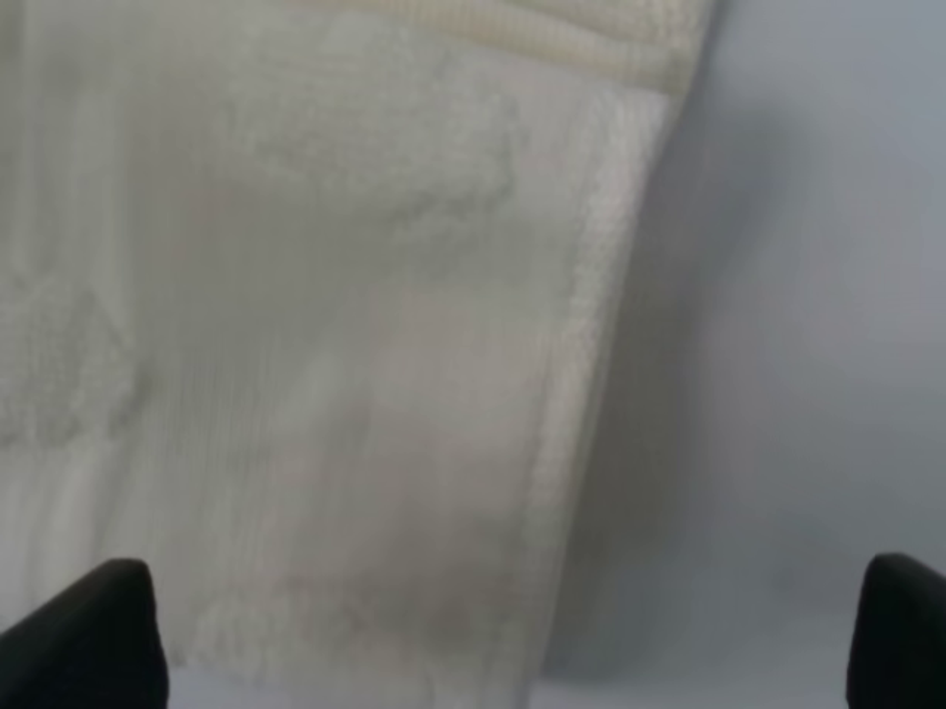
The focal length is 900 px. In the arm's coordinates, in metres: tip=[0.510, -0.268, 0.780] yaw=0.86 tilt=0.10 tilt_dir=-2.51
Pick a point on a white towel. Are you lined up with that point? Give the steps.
White towel: pixel (382, 466)
Where the gripper would land: (502, 483)
Error right in the picture ≈ -0.021 m
Error up in the picture ≈ -0.001 m
Picture right, in the arm's axes = (cos(yaw), sin(yaw)) = (cos(0.86), sin(0.86)) = (0.652, 0.758)
Picture up, in the arm's axes = (-sin(yaw), cos(yaw)) = (-0.758, 0.652)
Move = error right × picture right + error up × picture up = -0.021 × (0.652, 0.758) + (-0.001) × (-0.758, 0.652) = (-0.013, -0.017) m
Goal = tip + move = (0.510, -0.268) + (-0.013, -0.017) = (0.497, -0.285) m
Distance to move = √((-0.013)² + (-0.017)²) = 0.021 m
Lined up (within 0.02 m)? 0.021 ≥ 0.02, so no
